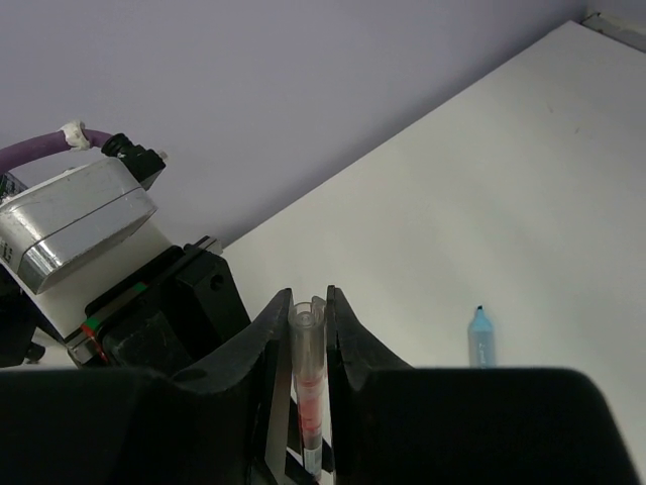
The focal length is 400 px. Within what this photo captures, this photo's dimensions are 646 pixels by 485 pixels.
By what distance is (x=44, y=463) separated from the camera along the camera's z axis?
0.097ft

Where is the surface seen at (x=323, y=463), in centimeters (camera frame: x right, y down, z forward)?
(-0.1, 11.4, 20.6)

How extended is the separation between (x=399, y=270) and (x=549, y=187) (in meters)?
0.209

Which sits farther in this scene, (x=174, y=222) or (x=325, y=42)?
(x=174, y=222)

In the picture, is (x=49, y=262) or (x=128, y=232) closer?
(x=49, y=262)

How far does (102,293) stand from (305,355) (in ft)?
0.315

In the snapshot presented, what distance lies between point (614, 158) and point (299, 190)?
1.465 feet

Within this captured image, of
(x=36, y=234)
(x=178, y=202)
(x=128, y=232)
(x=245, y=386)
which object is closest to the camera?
(x=245, y=386)

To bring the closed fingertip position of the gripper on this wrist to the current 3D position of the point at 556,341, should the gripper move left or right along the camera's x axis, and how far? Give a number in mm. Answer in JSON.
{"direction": "right", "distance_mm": 239}

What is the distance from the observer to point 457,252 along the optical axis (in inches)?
19.47

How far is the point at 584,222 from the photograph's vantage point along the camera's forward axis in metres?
0.445

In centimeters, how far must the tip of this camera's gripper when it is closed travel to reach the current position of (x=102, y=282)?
9.1

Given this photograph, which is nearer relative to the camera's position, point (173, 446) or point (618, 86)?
point (173, 446)

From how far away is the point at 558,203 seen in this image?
0.470 m

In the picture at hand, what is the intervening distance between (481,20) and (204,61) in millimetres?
395

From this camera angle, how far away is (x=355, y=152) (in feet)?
2.186

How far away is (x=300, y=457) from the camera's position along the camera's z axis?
0.663 feet

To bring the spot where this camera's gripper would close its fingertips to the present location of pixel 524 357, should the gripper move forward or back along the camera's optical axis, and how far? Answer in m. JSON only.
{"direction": "forward", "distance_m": 0.255}

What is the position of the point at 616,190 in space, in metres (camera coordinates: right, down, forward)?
(0.331, -0.062, 0.448)

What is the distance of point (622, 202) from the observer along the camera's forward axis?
438 mm

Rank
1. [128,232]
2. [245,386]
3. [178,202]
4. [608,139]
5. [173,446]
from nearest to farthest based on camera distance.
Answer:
[173,446], [245,386], [128,232], [608,139], [178,202]

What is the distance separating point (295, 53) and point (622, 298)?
1.544 feet

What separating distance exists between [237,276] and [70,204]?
516 mm

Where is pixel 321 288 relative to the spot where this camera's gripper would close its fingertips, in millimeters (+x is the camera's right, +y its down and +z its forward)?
(0, 41, 406)

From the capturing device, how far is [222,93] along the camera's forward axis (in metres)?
0.530

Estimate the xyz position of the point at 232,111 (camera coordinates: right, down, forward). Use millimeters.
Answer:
(-128, -185, 551)

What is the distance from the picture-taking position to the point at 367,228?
57.1 centimetres
